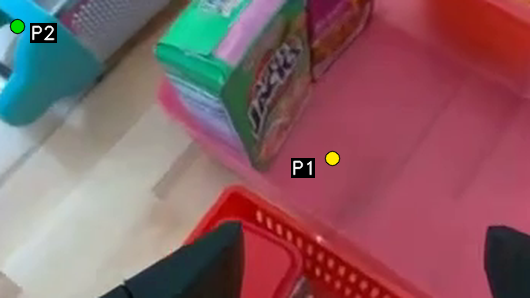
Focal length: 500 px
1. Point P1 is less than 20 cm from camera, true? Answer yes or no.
No.
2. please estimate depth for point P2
I'd estimate 32.5 cm.
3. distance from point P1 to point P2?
Around 21.5 cm.
